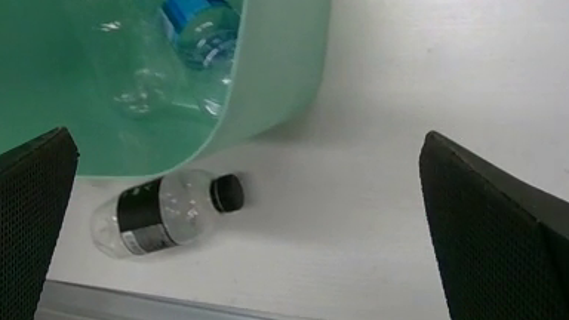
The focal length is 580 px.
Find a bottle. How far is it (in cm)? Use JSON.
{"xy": [159, 215], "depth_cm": 48.3}
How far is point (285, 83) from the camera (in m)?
0.377
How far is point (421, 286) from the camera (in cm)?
48.1
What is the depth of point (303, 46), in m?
0.409
